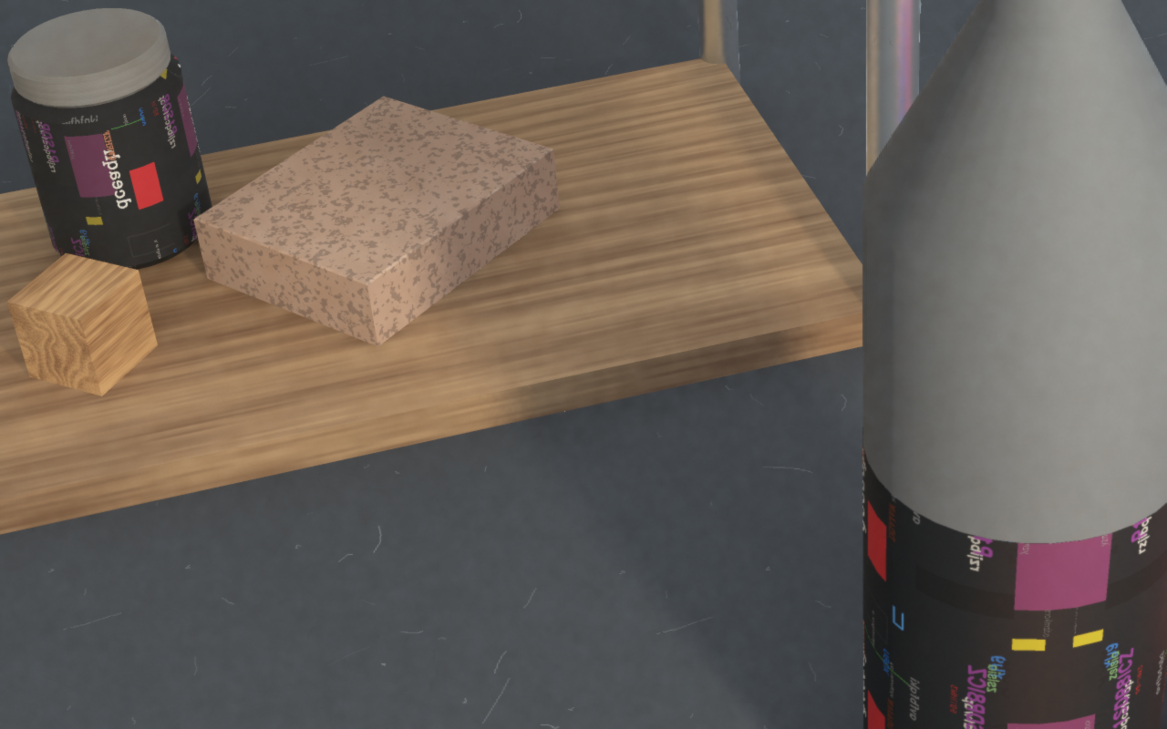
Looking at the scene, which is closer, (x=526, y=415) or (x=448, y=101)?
(x=526, y=415)

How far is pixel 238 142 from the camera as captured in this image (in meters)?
1.038

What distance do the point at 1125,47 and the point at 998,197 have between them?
0.147 ft

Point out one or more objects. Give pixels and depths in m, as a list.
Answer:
- block (83,323): 0.815 m

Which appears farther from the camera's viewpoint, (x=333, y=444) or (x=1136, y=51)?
(x=333, y=444)

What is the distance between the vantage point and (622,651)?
71.3 centimetres

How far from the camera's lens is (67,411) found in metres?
0.829

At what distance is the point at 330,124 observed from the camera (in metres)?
1.045

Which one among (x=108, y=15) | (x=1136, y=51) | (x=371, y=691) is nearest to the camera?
(x=1136, y=51)

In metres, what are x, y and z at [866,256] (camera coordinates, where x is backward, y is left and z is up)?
(-0.506, -0.072, 0.027)

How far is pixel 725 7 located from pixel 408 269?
0.258m

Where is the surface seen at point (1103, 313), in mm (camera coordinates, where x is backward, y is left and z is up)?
(-470, -122, 12)

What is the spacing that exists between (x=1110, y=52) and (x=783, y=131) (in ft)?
1.775

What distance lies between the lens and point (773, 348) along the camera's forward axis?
837 mm

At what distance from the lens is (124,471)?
2.603 feet

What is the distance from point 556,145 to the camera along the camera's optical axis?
0.973 m

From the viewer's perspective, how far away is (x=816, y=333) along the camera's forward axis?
83.9cm

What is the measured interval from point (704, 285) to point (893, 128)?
125 mm
